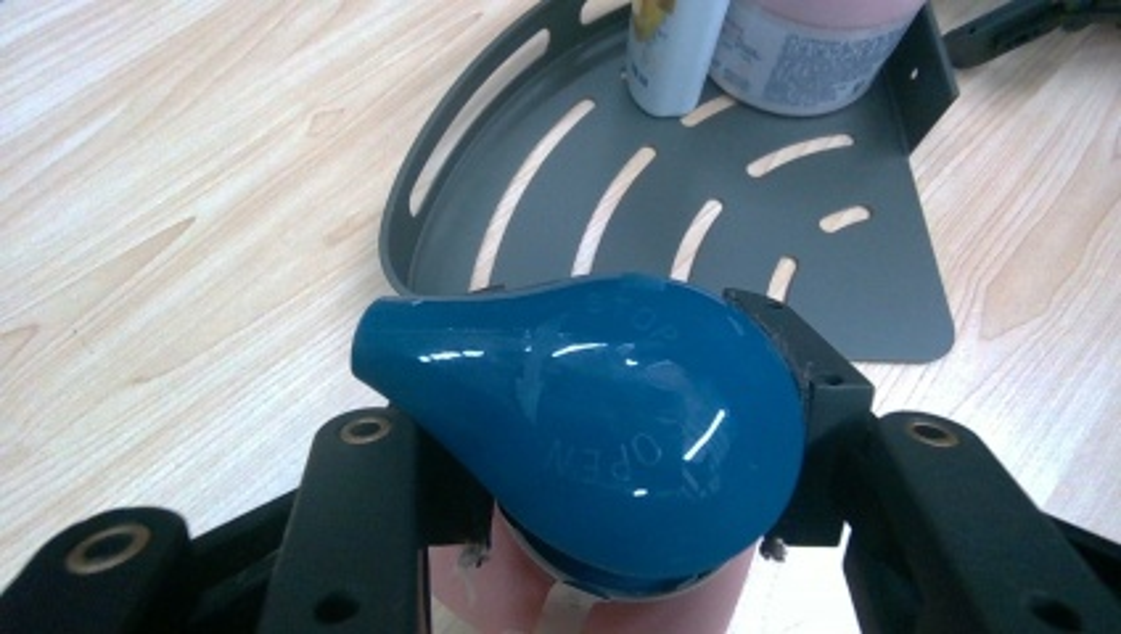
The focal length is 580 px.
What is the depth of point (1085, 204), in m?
0.257
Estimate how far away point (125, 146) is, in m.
0.269
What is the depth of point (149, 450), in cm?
21.3
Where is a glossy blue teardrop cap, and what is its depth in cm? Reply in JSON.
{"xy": [601, 389], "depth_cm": 7.1}
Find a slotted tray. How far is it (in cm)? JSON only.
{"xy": [865, 291], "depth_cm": 23.8}
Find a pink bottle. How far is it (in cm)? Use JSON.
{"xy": [805, 48], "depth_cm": 23.7}
